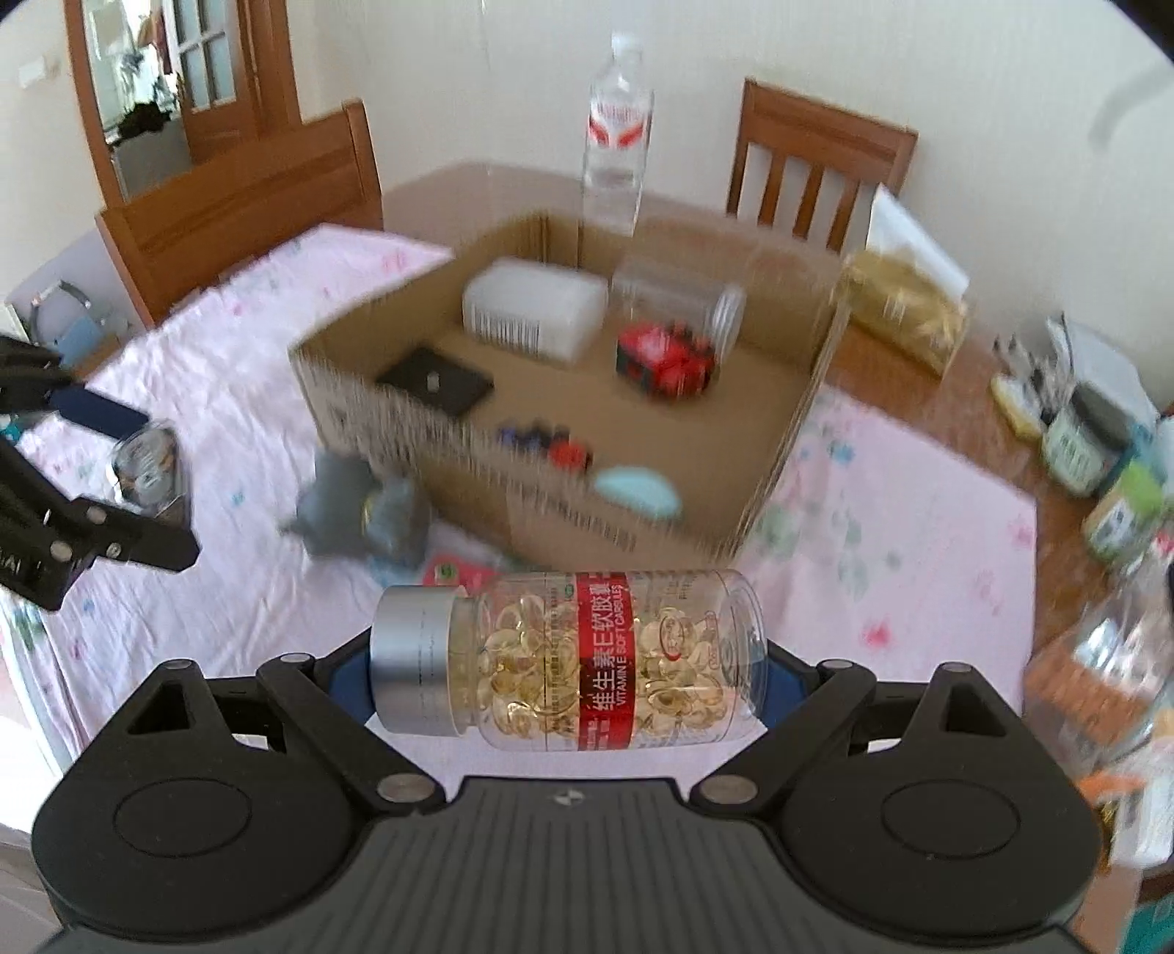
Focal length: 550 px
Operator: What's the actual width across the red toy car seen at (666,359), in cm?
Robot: 6.2 cm
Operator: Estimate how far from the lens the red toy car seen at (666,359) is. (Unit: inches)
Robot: 12.5 in
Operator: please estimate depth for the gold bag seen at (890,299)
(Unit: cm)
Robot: 40.5 cm
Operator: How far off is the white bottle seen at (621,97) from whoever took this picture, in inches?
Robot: 16.0 in
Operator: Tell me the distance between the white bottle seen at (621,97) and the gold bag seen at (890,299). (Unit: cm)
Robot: 31.0 cm
